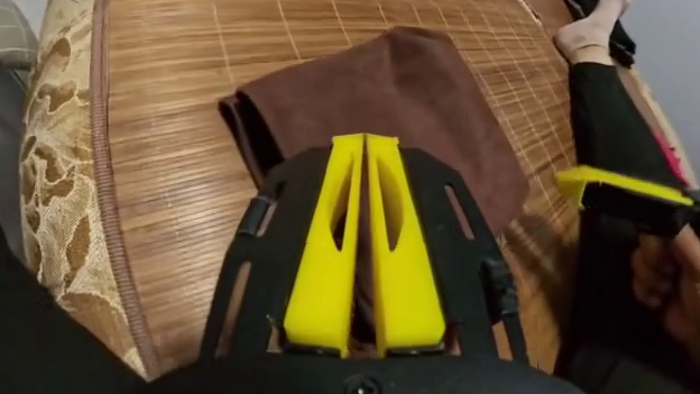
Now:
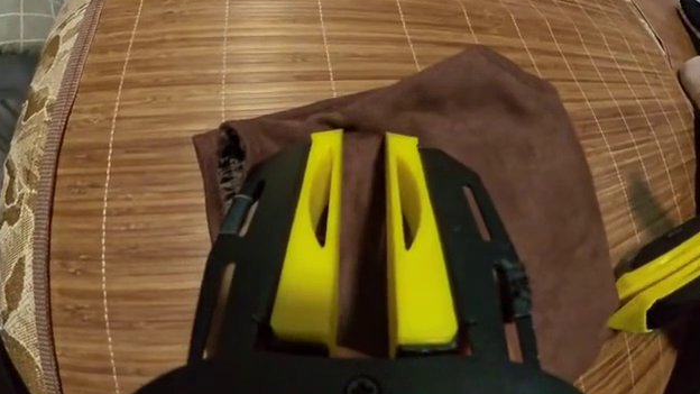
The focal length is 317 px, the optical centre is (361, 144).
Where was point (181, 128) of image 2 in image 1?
[205, 98]
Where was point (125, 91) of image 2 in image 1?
[152, 75]
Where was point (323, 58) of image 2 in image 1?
[290, 45]
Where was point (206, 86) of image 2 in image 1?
[216, 69]
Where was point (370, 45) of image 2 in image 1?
[319, 35]
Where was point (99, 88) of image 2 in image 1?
[128, 75]
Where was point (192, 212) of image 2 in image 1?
[229, 151]
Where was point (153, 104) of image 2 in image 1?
[179, 83]
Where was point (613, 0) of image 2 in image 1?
out of view
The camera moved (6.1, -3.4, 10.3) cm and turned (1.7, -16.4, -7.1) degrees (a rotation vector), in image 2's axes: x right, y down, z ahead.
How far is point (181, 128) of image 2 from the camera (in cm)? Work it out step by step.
Match in image 1: (205, 98)
Lens distortion: too large to triangulate
Depth ≈ 18.1 cm
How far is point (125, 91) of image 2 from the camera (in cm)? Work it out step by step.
Match in image 1: (152, 75)
Lens distortion: too large to triangulate
Depth ≈ 18.0 cm
